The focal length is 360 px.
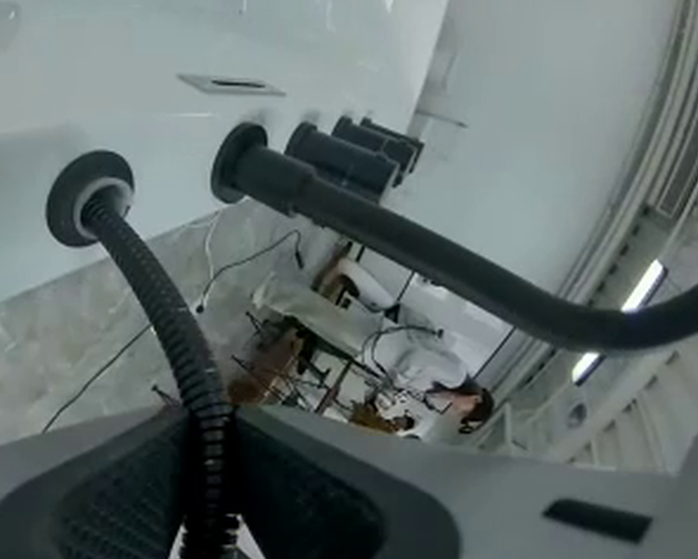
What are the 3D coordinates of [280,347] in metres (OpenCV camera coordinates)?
(-0.568, 0.593, 3.104)

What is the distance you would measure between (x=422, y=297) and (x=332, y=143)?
2632 mm

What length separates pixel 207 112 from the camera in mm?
167

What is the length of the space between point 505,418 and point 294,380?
7.809 feet

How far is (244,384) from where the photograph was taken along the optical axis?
2858 millimetres

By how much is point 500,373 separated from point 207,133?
4794mm

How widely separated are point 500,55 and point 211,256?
3370 mm

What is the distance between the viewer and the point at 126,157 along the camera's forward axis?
0.13 meters

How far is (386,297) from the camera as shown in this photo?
2.25m

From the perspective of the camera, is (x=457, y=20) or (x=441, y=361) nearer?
(x=441, y=361)

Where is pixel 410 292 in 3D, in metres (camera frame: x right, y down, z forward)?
(0.462, 0.098, 2.846)

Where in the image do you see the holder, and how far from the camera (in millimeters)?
[83, 190], 105 millimeters

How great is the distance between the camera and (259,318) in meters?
2.51

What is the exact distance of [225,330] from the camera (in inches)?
79.45

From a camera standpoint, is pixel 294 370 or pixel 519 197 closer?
pixel 294 370

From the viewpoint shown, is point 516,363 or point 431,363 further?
point 516,363

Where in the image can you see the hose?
[154, 299]

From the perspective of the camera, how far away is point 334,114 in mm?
359

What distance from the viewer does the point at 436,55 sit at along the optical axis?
2800 millimetres
